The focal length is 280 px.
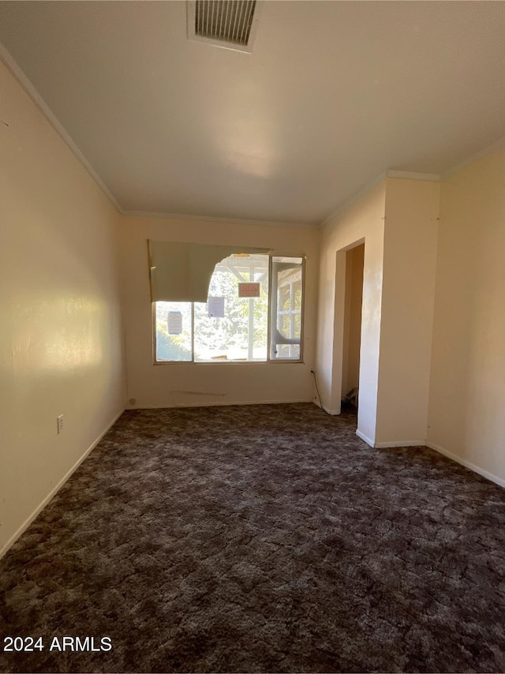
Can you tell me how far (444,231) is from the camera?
270 cm

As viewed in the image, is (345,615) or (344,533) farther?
(344,533)

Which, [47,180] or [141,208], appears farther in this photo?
[141,208]

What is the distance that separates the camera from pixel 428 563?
1.45m

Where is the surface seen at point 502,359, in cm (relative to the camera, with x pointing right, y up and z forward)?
(196, -18, 219)

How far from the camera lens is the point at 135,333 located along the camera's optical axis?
154 inches

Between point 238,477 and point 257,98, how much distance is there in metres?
2.71

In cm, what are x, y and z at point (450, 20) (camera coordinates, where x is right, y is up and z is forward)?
(91, 145, 128)

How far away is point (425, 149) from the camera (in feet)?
7.53

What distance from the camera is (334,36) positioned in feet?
4.49

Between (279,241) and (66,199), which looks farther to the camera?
(279,241)

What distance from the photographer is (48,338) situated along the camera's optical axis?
6.27 feet

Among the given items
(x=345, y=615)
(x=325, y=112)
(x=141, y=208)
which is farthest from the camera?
(x=141, y=208)

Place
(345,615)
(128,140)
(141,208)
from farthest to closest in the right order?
(141,208)
(128,140)
(345,615)

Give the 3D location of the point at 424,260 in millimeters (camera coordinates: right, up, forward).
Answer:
(1711, 756, 2766)

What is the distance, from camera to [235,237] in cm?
406

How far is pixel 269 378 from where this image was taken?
4.27 m

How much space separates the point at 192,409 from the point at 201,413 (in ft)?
0.87

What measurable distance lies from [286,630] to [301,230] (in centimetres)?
424

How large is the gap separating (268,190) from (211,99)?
137cm

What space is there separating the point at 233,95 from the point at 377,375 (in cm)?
256

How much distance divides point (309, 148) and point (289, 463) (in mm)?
2692

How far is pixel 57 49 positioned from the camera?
1.46 metres
